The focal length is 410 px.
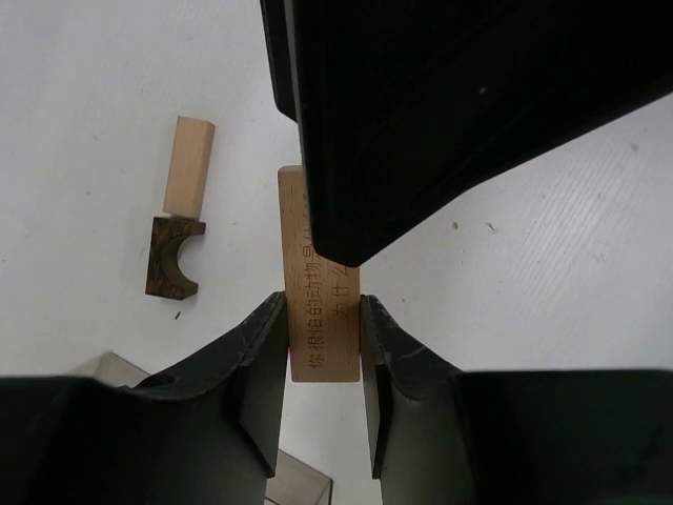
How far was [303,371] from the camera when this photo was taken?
3.70 inches

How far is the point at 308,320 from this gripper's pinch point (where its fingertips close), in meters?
0.036

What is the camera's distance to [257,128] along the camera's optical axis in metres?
0.320

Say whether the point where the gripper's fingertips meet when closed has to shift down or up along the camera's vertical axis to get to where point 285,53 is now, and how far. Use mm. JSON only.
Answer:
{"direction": "up", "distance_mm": 74}

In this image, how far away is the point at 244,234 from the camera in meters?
0.328

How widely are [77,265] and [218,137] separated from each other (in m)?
0.160

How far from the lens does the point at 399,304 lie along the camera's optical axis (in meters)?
0.326

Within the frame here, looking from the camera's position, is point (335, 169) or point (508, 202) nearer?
point (335, 169)

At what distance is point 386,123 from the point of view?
63 mm

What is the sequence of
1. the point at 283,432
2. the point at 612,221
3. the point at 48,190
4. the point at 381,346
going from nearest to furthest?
the point at 283,432
the point at 381,346
the point at 612,221
the point at 48,190

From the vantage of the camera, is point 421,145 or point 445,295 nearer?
point 421,145

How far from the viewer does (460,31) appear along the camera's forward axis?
0.177ft

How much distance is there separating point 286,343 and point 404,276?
23.6 centimetres

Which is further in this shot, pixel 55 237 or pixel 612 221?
pixel 55 237

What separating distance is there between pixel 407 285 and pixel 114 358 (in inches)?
9.90

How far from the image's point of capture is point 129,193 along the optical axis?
0.331 m

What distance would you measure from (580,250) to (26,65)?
1.511 ft

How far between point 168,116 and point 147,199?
0.223 feet

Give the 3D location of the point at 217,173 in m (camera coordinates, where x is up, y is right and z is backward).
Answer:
(0.068, -0.097, -0.325)

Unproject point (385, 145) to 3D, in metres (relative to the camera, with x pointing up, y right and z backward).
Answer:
(0.018, 0.007, -0.066)

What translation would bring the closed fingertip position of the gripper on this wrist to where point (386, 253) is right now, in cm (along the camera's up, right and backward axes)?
(2.0, 4.3, -17.4)

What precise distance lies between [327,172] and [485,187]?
0.892 feet

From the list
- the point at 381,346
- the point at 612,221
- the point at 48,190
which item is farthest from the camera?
the point at 48,190

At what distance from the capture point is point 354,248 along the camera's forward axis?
0.085 metres

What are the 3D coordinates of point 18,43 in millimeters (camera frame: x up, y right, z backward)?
(171, -256, -325)

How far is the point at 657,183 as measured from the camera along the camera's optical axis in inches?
11.99

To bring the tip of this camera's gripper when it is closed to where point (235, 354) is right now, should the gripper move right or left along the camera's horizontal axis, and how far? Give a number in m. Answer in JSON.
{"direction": "left", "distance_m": 0.017}
